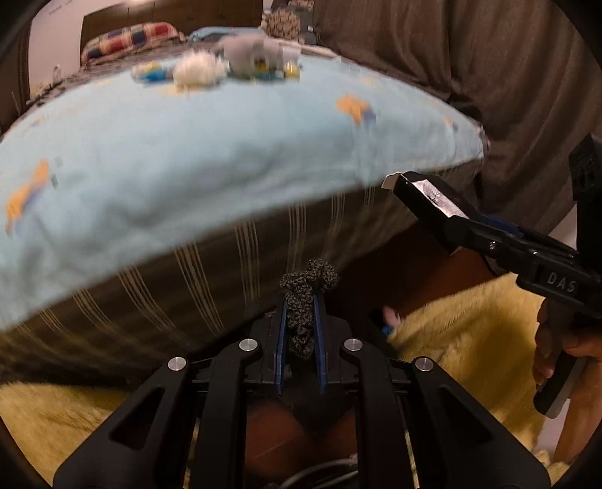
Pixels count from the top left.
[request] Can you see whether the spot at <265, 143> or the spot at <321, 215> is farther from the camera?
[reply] the spot at <321, 215>
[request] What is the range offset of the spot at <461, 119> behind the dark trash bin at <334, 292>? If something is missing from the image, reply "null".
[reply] null
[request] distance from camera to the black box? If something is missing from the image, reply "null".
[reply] 14.9 cm
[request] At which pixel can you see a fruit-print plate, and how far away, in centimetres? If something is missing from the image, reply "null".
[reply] null
